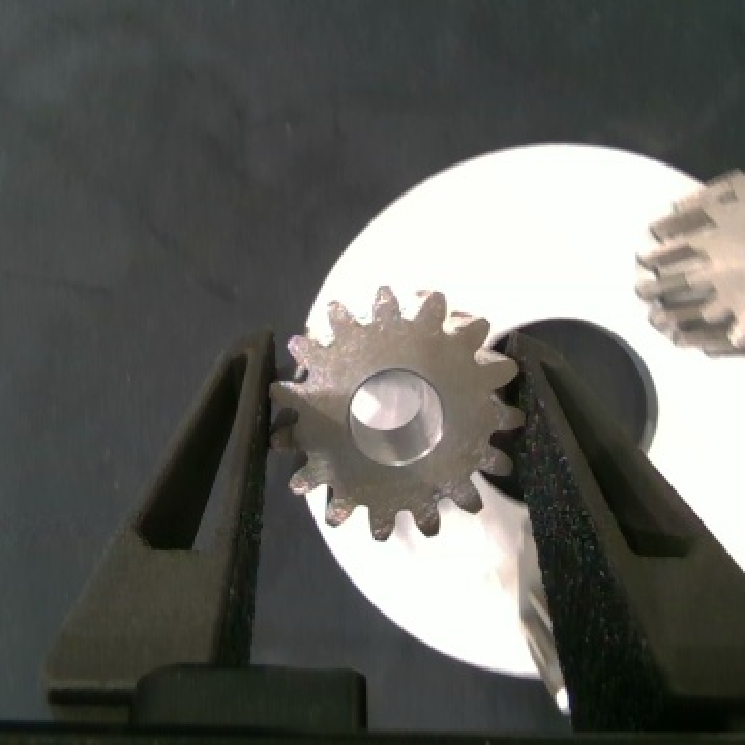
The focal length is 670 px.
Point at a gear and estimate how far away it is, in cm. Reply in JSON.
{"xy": [423, 410], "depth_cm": 11.2}
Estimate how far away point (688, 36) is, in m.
0.176
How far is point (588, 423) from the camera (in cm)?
9.7
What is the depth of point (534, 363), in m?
0.107
